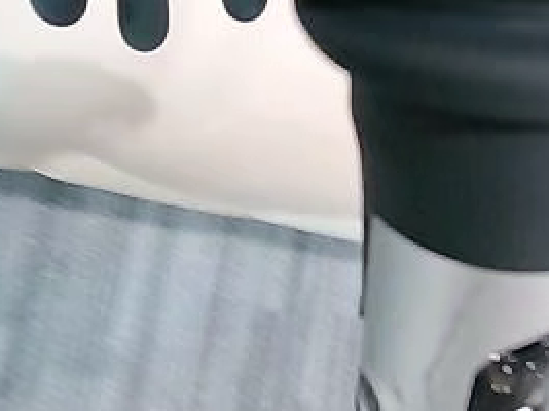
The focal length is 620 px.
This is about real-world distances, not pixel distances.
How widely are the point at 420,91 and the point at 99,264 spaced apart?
60.2 cm

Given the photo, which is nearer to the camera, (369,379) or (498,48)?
(498,48)

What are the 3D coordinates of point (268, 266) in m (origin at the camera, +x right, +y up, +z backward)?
(-0.008, -0.068, -0.730)

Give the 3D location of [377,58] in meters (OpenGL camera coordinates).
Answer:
(0.010, 0.015, -0.061)

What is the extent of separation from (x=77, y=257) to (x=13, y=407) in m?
0.146

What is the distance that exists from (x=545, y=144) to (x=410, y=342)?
33mm

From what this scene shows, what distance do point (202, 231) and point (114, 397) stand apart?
0.189 m

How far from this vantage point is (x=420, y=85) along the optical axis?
0.060 metres

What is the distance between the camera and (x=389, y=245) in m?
0.076

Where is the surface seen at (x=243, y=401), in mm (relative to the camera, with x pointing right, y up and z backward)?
(-36, -216, -719)

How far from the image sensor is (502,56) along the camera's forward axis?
0.055m

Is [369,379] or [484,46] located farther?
[369,379]

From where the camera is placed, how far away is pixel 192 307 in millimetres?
682

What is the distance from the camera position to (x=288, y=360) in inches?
29.51

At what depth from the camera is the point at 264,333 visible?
0.731 metres

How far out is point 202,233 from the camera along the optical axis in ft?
2.247

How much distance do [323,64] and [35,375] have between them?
47.2cm

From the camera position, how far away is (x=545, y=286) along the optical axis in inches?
2.82

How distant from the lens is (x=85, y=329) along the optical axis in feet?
2.044
